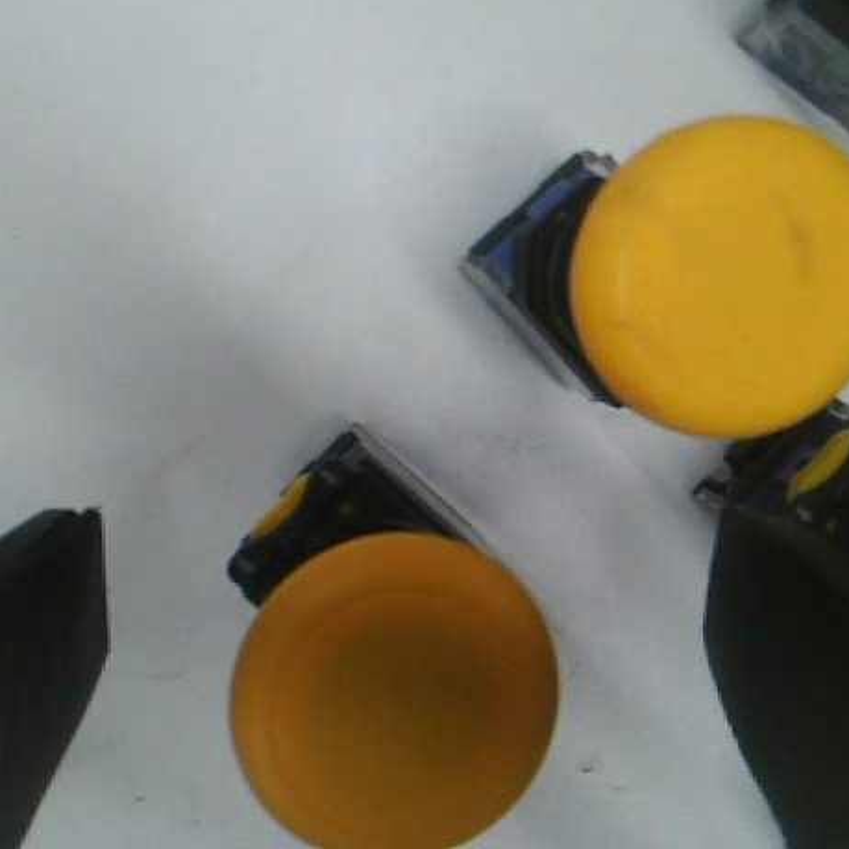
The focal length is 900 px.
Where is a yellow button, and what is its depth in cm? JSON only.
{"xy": [731, 280], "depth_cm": 10.5}
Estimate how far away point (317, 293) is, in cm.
17.4
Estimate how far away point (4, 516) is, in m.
0.171
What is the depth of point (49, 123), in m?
0.166
